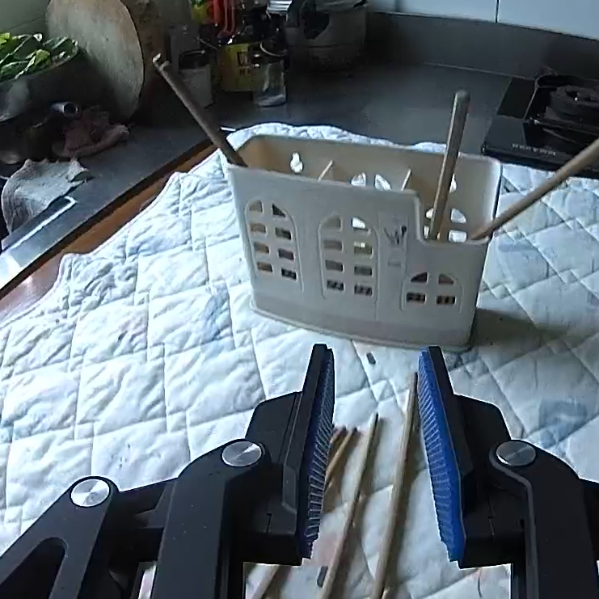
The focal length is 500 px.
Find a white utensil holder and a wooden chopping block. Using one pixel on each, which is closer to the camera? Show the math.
White utensil holder: pixel (333, 221), depth ≈ 34.3 cm
Wooden chopping block: pixel (104, 12), depth ≈ 72.5 cm
Depths: 34.3 < 72.5
Closer: white utensil holder
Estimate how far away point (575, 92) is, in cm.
86.8
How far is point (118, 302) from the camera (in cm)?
43.5
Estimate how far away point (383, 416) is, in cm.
33.9
